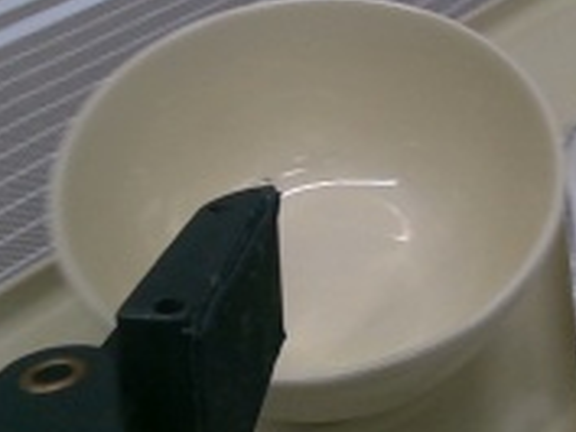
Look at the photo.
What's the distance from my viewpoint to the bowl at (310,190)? The camera is 24.6 cm from the bowl at (310,190).
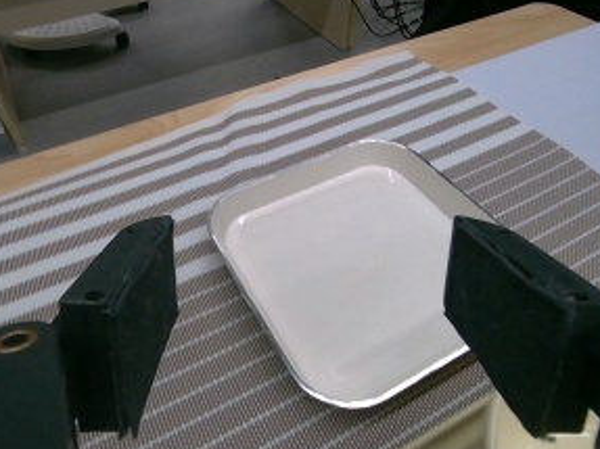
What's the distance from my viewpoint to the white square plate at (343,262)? The camera is 27.1 cm from the white square plate at (343,262).
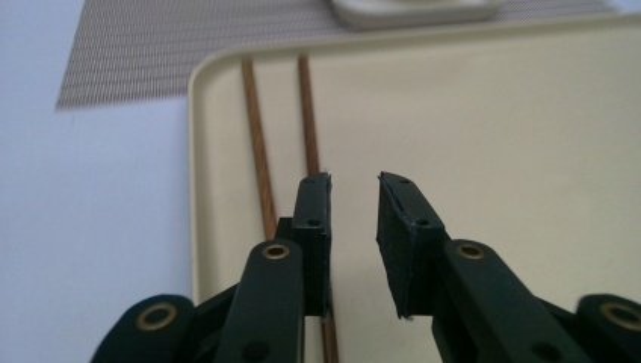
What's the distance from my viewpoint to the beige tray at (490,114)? The camera is 20.3 cm from the beige tray at (490,114).
